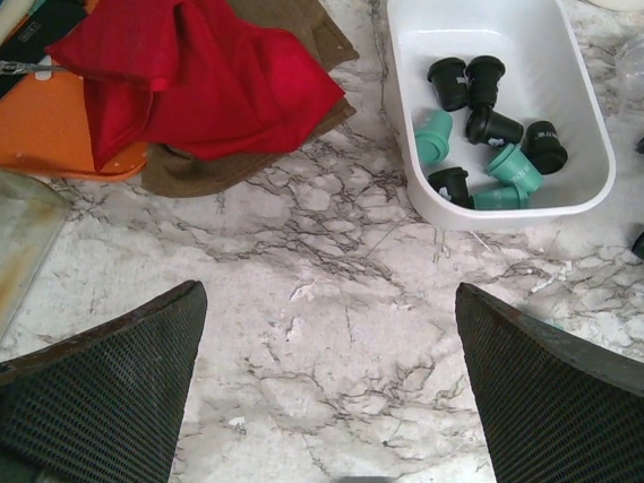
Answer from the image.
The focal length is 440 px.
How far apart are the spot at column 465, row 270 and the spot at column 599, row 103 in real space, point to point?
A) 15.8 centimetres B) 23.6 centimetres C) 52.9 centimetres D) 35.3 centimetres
B

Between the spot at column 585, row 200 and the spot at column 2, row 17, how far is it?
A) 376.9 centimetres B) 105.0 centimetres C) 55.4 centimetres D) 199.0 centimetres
C

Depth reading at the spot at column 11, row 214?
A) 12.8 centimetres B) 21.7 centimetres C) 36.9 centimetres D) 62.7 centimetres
C

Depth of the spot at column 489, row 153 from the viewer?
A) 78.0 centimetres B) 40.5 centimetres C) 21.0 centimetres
B

